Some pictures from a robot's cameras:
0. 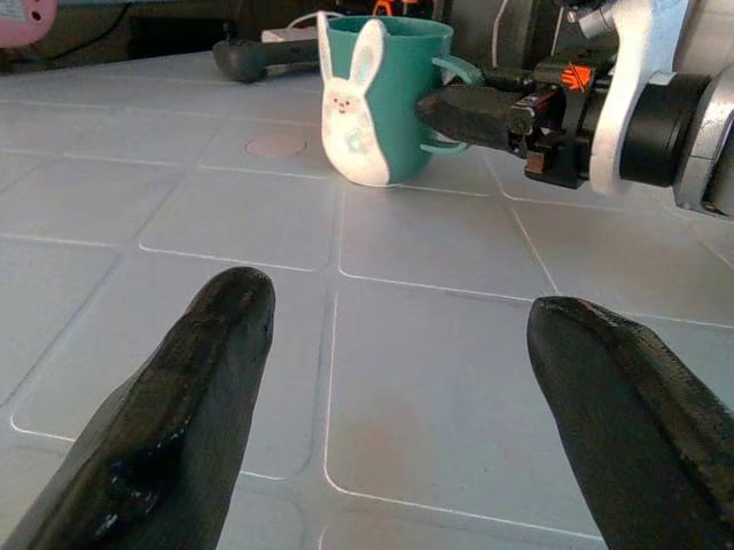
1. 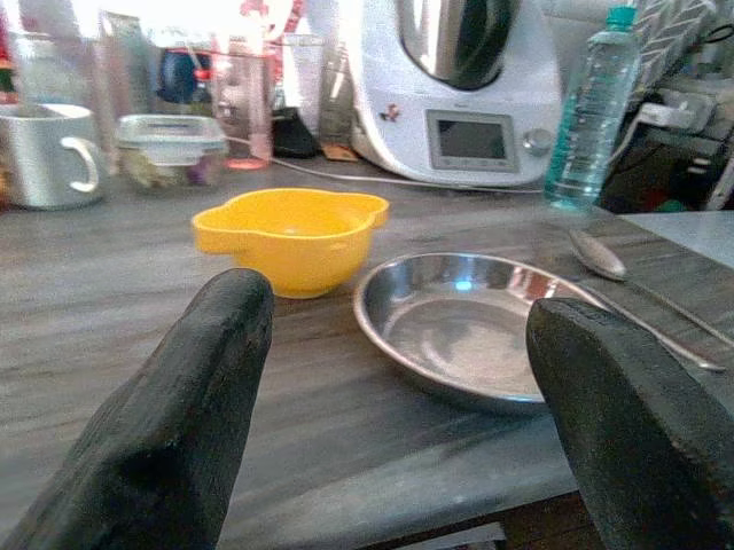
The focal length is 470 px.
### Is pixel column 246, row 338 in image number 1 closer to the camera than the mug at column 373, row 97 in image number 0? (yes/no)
yes

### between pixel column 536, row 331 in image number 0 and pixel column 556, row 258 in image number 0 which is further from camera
pixel column 556, row 258 in image number 0

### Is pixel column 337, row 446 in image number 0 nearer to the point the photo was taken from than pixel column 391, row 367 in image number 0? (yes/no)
yes

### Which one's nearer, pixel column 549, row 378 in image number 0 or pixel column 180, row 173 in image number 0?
pixel column 549, row 378 in image number 0

